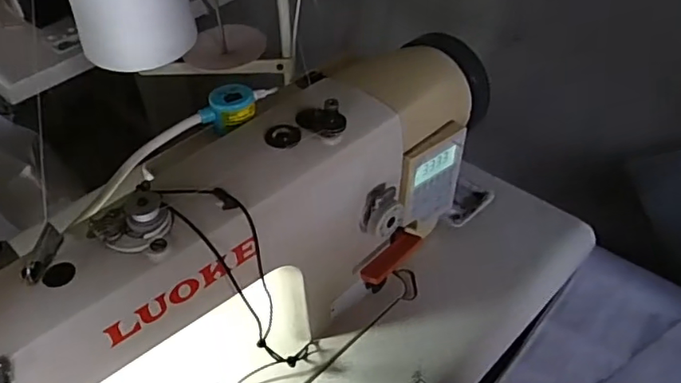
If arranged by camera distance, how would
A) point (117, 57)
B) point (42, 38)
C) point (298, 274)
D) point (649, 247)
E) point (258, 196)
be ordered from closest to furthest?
point (258, 196) → point (298, 274) → point (117, 57) → point (649, 247) → point (42, 38)

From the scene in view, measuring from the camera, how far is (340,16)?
1.15 meters

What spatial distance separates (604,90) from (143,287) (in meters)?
0.74

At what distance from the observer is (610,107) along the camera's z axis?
33.60 inches

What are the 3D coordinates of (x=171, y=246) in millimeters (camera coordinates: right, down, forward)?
(-116, 38, 366)

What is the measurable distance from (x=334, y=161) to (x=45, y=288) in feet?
0.75

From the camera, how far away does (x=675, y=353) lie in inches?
31.92

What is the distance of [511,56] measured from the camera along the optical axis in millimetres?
1014

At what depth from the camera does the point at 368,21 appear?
1119 mm

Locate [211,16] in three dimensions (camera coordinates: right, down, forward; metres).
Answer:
(-0.305, -0.411, 1.288)

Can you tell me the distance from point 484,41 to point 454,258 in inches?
17.67

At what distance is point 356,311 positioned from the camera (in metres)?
0.58

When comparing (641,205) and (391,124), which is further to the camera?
(641,205)

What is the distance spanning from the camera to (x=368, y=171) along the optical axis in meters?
0.49

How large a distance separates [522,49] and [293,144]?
67.3cm

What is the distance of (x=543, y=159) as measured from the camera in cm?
105.2

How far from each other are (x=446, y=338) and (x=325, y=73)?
0.30m

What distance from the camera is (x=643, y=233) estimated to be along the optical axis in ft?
3.07

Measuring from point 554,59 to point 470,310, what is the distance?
50.8 centimetres

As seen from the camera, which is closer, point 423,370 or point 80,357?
point 80,357

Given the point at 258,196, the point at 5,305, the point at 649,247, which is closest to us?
the point at 5,305

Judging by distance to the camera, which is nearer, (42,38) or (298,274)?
(298,274)

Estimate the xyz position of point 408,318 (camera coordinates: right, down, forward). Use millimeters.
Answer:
(72, 137, 592)
